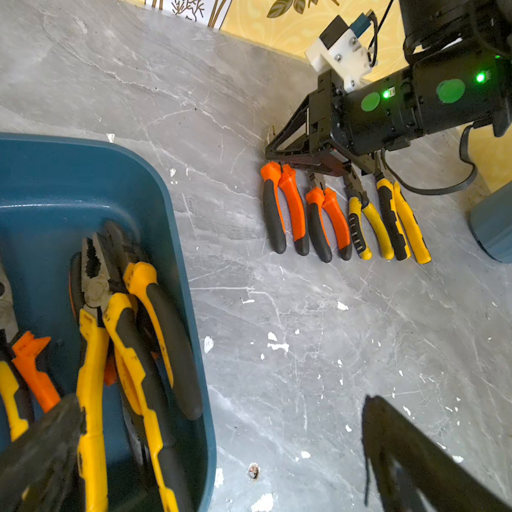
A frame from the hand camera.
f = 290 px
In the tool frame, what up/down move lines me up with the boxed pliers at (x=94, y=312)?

1.4 inches down.

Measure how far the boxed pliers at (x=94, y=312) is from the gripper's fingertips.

5.1 inches.

